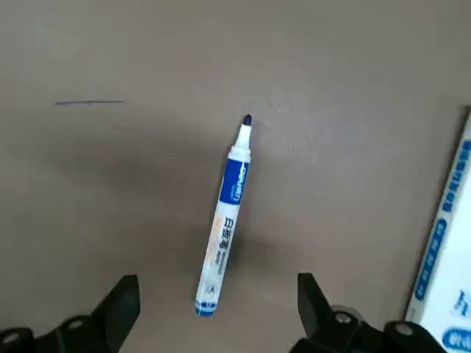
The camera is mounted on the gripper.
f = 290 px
**How far forward, along the gripper's axis, is the slim white-and-blue marker from the tips of the jaws? No need to be exact.**
3 centimeters

**Is the slim white-and-blue marker within 4 centimeters of the gripper's line of approach?**
yes

